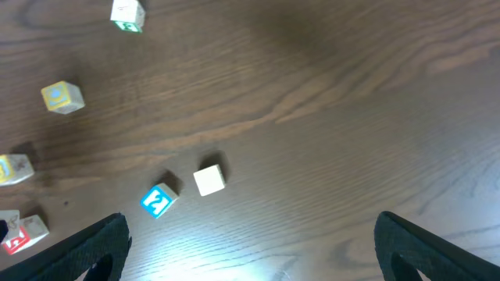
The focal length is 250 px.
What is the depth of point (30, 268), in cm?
6.1
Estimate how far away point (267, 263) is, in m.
0.338
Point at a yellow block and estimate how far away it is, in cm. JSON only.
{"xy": [56, 92], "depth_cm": 31.3}
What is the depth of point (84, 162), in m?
0.339
